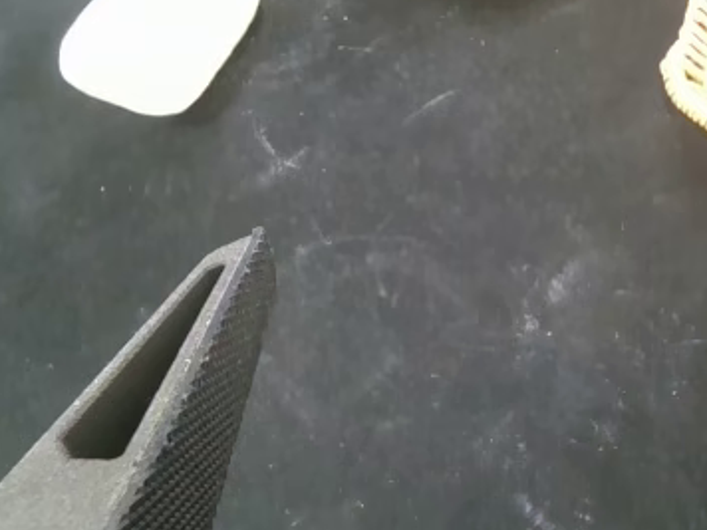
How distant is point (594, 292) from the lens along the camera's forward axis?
0.21 metres

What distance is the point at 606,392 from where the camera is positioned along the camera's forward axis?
0.650ft

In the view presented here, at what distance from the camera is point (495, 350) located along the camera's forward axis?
21.3cm

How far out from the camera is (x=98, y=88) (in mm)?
309

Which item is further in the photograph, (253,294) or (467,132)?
(467,132)

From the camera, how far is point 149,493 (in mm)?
82

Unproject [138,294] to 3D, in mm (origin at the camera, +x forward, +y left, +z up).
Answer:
(256, 79, -11)

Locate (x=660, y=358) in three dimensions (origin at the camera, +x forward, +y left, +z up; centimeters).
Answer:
(19.8, -10.0, -3.1)

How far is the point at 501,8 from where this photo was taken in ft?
0.92

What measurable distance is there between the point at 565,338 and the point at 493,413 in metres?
0.04

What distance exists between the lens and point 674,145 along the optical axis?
231 millimetres

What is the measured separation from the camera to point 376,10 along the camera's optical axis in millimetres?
296

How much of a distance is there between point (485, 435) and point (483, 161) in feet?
0.35

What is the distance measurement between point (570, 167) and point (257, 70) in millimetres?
144

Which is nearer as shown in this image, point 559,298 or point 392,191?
point 559,298

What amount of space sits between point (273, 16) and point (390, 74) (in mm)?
68
